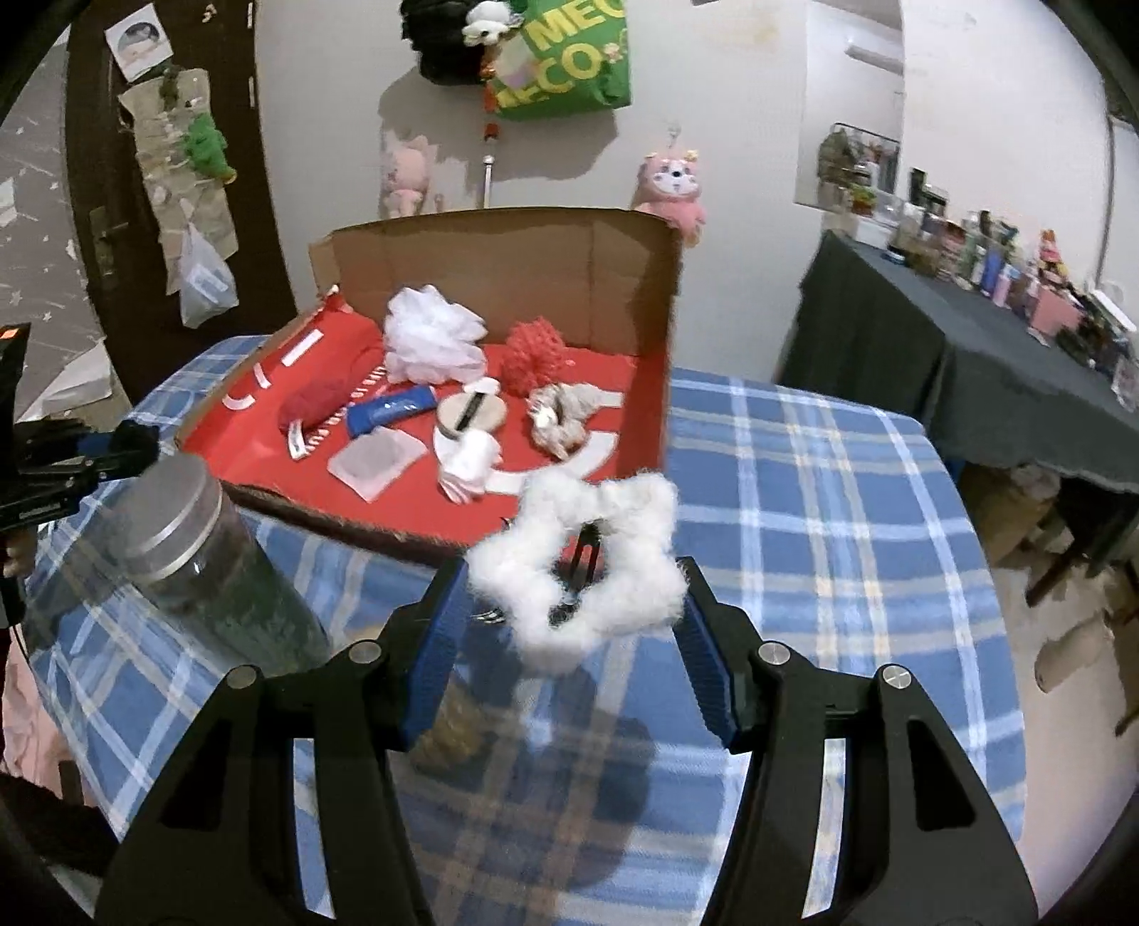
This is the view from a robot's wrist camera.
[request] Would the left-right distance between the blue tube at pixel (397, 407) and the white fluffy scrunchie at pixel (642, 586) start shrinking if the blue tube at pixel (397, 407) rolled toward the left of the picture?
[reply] no
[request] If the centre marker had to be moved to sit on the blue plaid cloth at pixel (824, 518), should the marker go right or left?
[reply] right
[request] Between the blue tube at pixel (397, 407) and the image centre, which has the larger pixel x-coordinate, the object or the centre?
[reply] the centre
